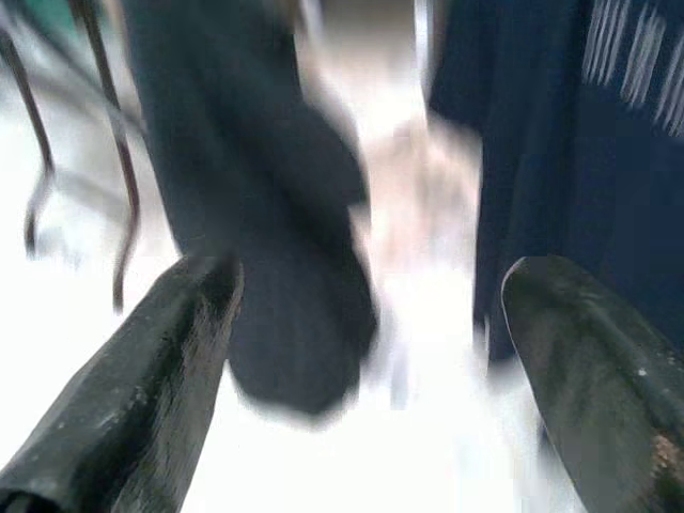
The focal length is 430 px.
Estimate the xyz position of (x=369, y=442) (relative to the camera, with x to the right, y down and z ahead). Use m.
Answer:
(0.043, 0.305, 0.707)

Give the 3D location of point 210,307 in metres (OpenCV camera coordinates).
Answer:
(-0.024, 0.009, 0.076)

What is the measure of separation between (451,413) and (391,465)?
0.422 ft

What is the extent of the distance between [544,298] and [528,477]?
68.0 cm

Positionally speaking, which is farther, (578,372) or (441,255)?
(441,255)

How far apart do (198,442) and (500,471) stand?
27.29 inches

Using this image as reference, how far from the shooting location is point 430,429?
69.9 centimetres

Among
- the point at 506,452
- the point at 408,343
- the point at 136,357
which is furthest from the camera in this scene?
the point at 408,343

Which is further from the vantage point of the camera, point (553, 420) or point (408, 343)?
point (408, 343)

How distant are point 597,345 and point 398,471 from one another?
0.692 meters

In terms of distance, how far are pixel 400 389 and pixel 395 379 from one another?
0.018 meters

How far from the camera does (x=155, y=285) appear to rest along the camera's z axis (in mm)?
81

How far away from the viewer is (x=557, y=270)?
87 mm

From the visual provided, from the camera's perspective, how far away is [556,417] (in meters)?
0.079

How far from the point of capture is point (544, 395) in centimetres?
8.2

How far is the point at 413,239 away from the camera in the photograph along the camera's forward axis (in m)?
0.882

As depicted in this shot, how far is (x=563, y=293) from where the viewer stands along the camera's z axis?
0.263 feet

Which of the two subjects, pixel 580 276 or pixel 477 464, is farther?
pixel 477 464

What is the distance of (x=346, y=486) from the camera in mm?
683

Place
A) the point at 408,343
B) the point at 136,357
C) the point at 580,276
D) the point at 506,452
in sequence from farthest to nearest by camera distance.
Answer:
the point at 408,343, the point at 506,452, the point at 580,276, the point at 136,357

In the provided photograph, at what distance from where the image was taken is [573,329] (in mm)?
74

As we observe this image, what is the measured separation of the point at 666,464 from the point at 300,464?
73.6cm

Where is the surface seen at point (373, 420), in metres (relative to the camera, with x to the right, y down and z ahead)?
(0.051, 0.274, 0.723)
